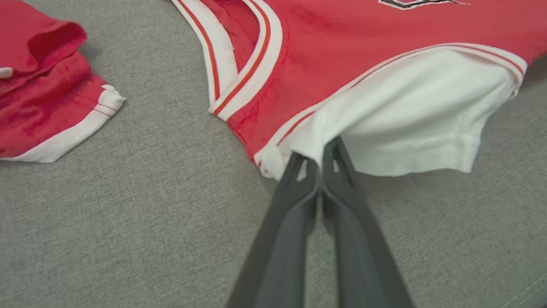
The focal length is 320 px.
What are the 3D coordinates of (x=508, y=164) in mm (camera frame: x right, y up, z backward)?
(172, -9, -213)

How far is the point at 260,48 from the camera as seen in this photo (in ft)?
0.773

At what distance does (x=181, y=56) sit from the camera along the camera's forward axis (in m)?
0.256

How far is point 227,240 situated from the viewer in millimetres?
200

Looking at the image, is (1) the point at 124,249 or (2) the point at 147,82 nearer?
(1) the point at 124,249

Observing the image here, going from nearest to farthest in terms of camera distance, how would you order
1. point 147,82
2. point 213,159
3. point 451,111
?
1. point 451,111
2. point 213,159
3. point 147,82

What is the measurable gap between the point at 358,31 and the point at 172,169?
17.7cm

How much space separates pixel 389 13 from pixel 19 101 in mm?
279

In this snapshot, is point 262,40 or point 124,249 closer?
point 124,249

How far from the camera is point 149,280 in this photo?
0.194 metres

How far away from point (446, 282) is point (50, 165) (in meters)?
0.265

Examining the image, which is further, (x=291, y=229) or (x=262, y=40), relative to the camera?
(x=262, y=40)

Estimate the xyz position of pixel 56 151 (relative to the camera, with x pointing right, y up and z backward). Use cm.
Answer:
(-14.1, 0.2, -22.0)

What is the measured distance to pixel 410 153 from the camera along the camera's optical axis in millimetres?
142

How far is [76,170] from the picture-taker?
0.220 meters

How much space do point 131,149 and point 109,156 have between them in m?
0.014

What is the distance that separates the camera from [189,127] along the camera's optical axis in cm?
22.8

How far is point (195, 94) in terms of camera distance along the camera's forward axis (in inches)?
9.42

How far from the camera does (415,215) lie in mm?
202

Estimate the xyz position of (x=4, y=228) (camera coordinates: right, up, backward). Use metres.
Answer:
(-0.162, -0.045, -0.208)

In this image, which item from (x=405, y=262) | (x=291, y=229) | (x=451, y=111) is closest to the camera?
(x=291, y=229)

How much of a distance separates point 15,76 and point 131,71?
7.0cm

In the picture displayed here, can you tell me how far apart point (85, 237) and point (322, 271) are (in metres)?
0.142
